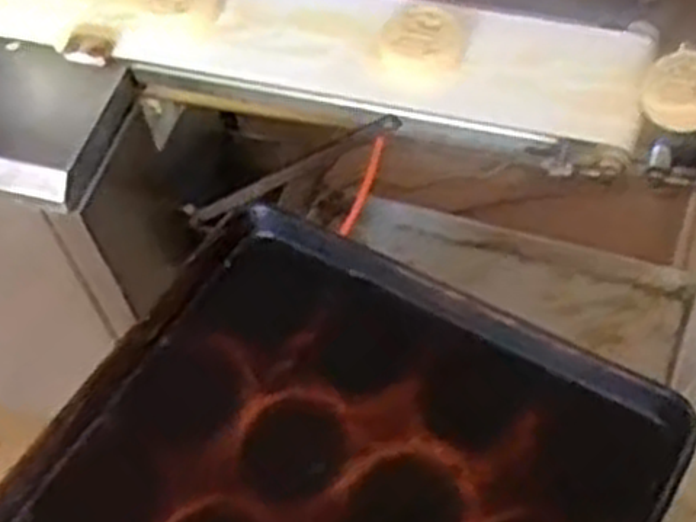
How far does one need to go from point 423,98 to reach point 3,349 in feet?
2.237

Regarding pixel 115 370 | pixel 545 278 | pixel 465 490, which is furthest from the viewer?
pixel 545 278

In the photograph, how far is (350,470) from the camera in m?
0.762

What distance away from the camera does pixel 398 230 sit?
5.461 feet

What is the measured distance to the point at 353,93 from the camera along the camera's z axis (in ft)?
3.051

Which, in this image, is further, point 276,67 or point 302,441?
point 276,67

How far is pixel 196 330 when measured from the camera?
825 millimetres

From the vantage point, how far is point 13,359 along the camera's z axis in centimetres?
134.6

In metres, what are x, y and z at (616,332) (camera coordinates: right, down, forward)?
(0.385, 0.102, 1.499)

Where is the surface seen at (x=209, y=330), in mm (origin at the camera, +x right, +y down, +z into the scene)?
(-105, 53, 823)

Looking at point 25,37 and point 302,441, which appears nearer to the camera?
point 302,441

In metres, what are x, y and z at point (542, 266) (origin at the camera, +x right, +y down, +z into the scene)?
(0.297, 0.009, 1.606)

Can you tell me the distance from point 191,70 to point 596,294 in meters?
0.827

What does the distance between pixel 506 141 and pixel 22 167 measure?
41.6 centimetres

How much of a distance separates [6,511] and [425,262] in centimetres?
98.2

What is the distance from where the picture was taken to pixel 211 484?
0.763 metres

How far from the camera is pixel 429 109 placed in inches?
36.12

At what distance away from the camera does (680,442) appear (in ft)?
2.342

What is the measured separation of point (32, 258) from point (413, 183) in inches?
27.66

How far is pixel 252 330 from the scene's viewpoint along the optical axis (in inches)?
32.14

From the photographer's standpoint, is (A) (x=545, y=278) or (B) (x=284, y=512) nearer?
(B) (x=284, y=512)

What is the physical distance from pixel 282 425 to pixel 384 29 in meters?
0.369

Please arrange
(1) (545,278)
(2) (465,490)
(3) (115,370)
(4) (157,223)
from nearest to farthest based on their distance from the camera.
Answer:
(2) (465,490) → (3) (115,370) → (4) (157,223) → (1) (545,278)
